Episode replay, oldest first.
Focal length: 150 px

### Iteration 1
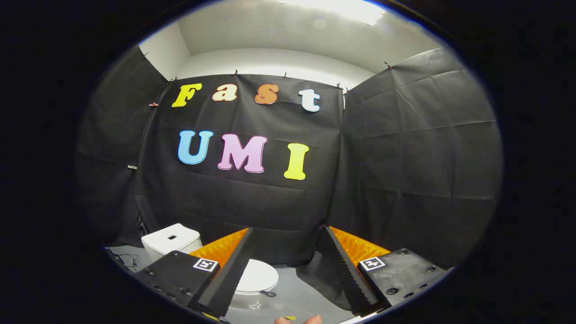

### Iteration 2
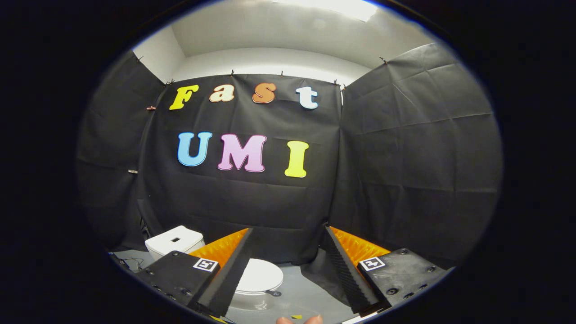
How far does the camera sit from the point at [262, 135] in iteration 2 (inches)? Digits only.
43.4
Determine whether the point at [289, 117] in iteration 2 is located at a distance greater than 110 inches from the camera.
no
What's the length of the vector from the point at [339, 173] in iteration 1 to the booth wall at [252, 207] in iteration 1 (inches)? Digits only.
29.8
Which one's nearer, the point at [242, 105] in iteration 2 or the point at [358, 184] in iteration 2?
point at [358, 184] in iteration 2
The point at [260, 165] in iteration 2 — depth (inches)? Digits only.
42.6
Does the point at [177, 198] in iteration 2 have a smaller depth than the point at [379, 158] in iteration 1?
no
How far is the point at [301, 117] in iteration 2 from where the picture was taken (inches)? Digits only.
45.6
